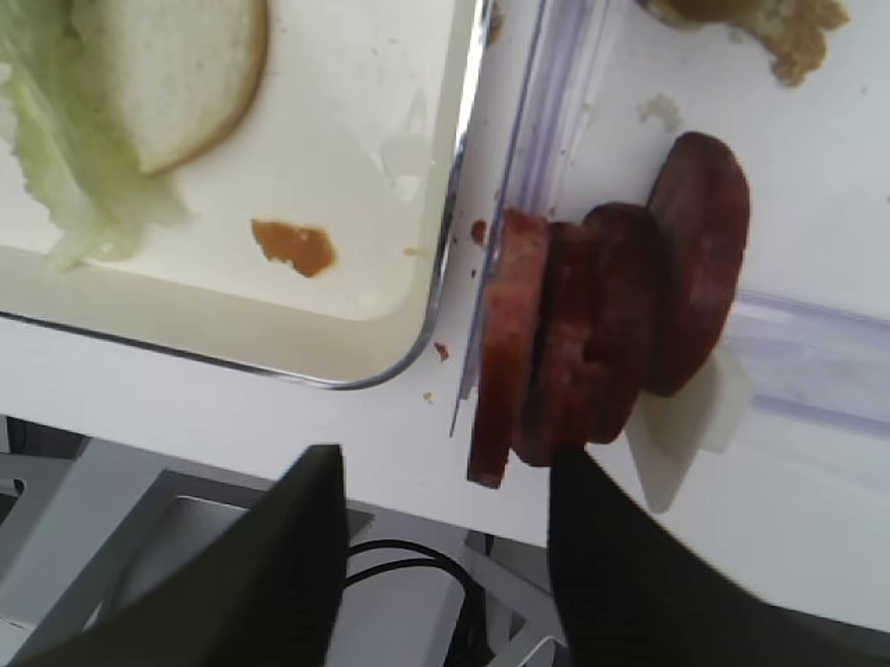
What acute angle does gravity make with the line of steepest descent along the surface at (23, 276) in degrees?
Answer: 17 deg
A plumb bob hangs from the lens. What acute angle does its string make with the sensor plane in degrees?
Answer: 63 deg
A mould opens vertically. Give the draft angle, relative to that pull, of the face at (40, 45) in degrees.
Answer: 31 deg
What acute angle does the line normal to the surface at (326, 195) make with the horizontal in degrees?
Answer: 89 deg
